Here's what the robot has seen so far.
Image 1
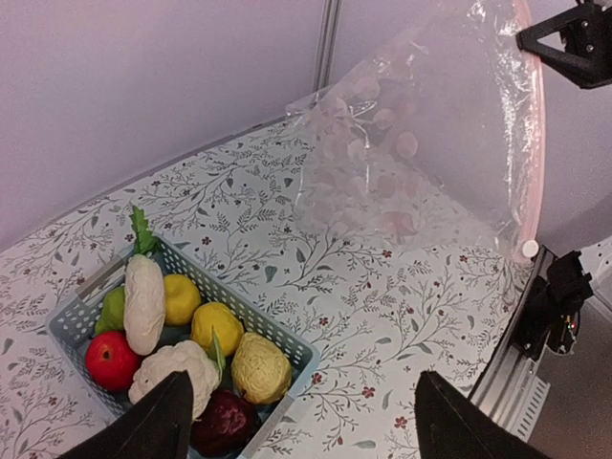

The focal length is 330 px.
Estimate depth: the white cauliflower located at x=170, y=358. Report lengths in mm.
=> 309 mm
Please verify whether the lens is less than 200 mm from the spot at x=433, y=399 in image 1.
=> yes
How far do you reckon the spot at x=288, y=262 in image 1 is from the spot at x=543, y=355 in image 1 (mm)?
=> 491 mm
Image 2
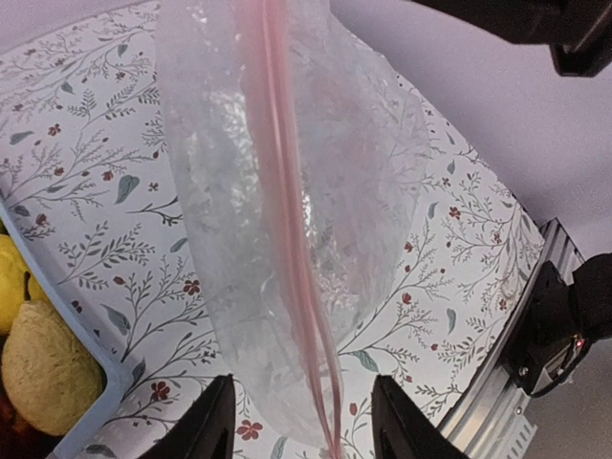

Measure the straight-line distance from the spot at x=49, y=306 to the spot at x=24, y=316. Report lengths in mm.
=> 21 mm
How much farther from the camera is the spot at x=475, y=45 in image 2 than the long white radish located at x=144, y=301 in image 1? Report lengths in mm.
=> 78 mm
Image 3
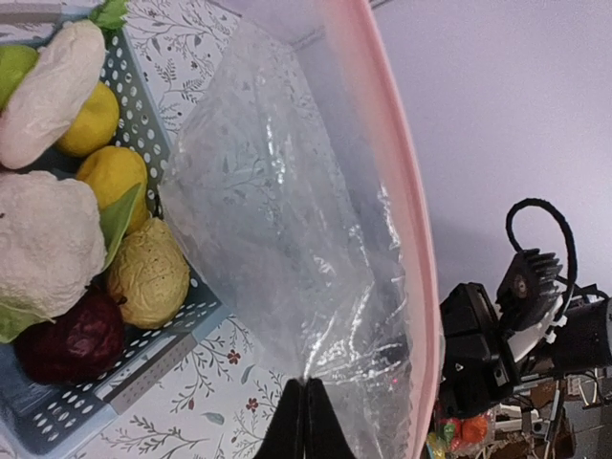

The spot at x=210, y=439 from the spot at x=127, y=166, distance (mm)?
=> 271 mm
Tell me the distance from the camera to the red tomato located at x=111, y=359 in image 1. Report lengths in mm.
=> 314 mm
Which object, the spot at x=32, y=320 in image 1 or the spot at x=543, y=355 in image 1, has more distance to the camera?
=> the spot at x=543, y=355 in image 1
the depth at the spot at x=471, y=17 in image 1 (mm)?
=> 212 mm
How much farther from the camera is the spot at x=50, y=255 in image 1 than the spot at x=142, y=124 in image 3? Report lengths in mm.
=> 217 mm
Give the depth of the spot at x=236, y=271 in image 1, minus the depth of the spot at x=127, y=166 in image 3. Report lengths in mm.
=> 281 mm
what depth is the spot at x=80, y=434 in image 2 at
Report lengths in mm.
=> 116 mm
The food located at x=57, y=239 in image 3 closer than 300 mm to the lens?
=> yes
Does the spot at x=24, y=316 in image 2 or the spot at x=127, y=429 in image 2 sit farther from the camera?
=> the spot at x=127, y=429 in image 2
